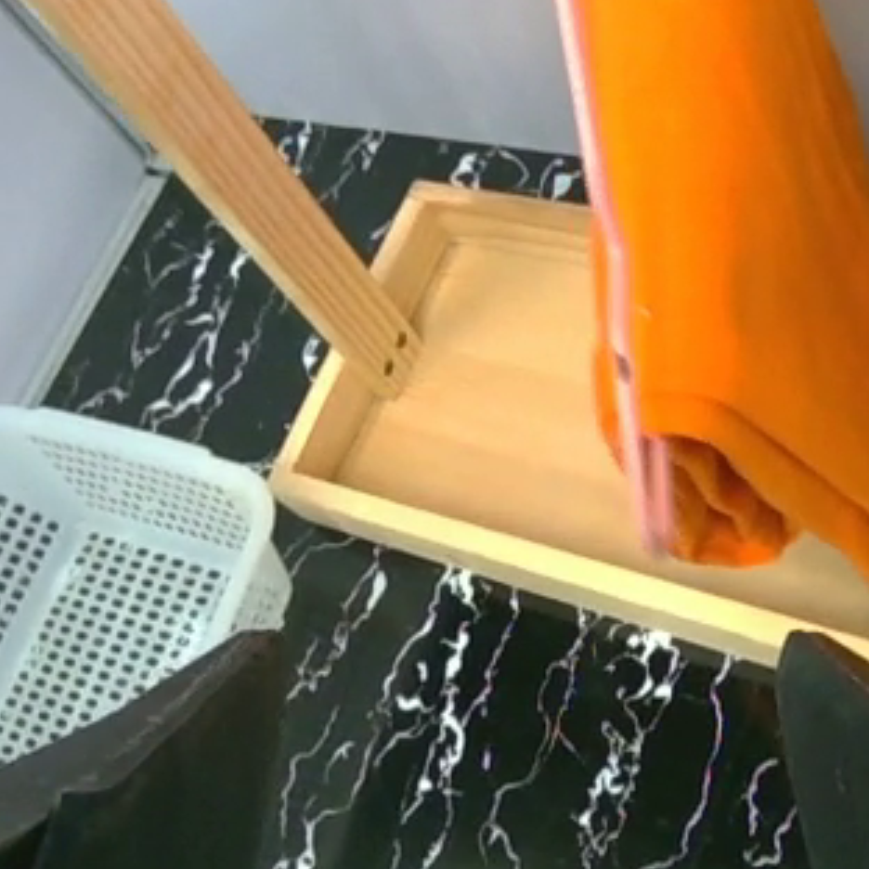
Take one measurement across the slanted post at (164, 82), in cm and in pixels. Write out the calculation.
True size ≈ 5.0 cm
Edge pixels: (124, 119), (203, 49)
Apparent size = √((203 − 124)² + (119 − 49)²) = 106 px
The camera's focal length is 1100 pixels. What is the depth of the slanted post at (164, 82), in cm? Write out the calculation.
Depth = focal length × true size ÷ apparent size = 1100 × 5.0 ÷ 106 = 51.9 cm
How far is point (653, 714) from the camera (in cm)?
60.2
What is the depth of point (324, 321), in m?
0.645
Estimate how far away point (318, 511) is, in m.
0.677
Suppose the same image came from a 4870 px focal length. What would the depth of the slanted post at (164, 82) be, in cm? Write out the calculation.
Depth = focal length × true size ÷ apparent size = 4870 × 5.0 ÷ 106 = 229.7 cm
